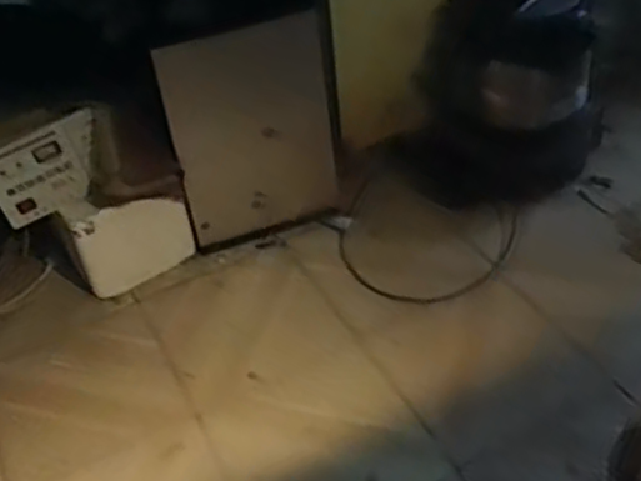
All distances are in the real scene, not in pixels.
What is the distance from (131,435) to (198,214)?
42.9 cm

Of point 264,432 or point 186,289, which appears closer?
point 264,432

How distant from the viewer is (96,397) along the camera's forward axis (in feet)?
4.697

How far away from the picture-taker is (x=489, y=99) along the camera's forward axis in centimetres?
164.0

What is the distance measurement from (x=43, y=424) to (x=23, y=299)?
0.343 meters

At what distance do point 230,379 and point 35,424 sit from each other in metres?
0.322

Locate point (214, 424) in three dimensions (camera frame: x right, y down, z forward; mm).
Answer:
(-166, 285, 1345)

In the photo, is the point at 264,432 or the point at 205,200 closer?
the point at 264,432

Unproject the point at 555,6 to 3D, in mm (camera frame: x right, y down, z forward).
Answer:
(434, -433, 1541)

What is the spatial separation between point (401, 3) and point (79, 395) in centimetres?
96.0

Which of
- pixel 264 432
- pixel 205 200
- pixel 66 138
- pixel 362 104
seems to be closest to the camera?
pixel 264 432

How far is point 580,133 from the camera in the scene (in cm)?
167.5

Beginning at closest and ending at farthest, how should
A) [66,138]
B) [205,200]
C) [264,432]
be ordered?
[264,432] < [66,138] < [205,200]

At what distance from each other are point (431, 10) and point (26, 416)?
3.561 feet

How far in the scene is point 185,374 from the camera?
1407mm

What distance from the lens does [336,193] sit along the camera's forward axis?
1707 millimetres

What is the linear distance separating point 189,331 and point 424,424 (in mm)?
480

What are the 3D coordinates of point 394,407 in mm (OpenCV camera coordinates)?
(114, 257, 1332)

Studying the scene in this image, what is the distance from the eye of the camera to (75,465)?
1346mm

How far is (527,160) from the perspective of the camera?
1.664 m

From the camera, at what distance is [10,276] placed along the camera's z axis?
171.2 cm

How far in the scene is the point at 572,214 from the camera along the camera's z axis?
167.2cm

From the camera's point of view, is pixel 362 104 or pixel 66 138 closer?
pixel 66 138
